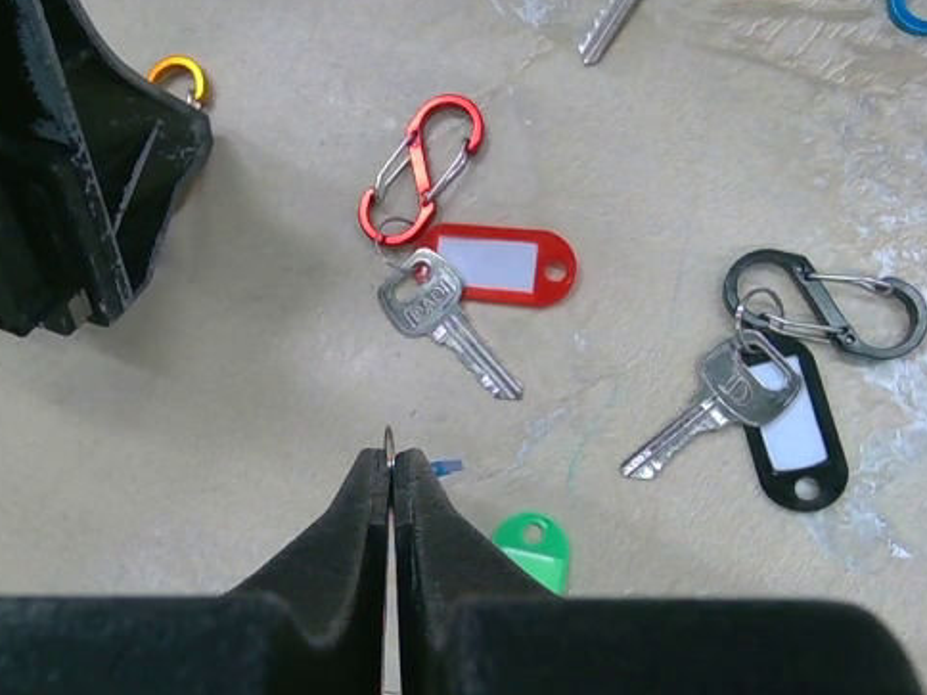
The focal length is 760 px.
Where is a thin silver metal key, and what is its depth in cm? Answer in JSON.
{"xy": [429, 313], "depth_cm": 22.7}
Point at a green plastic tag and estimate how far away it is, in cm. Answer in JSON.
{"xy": [531, 538], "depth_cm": 21.6}
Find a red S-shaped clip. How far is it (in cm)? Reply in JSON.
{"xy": [412, 146], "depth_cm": 22.9}
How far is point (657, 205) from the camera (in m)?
0.216
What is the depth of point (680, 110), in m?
0.217
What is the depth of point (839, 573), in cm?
19.9
